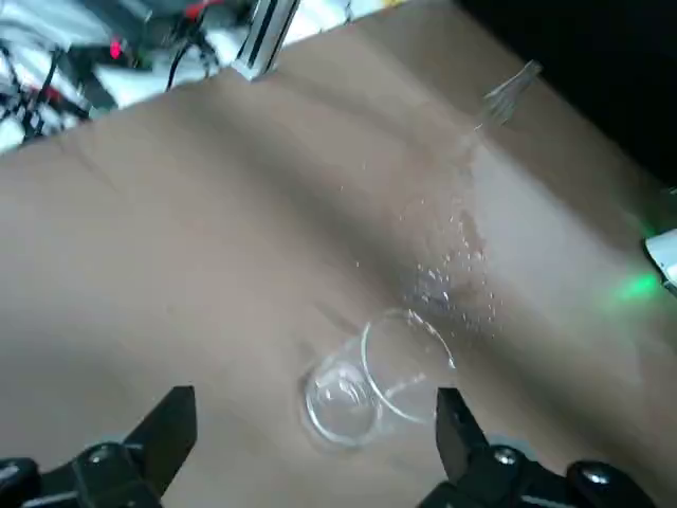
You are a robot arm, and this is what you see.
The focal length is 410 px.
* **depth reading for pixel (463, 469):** 10cm
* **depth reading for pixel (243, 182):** 51cm
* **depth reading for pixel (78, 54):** 49cm
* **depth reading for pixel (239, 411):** 37cm
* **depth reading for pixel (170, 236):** 43cm
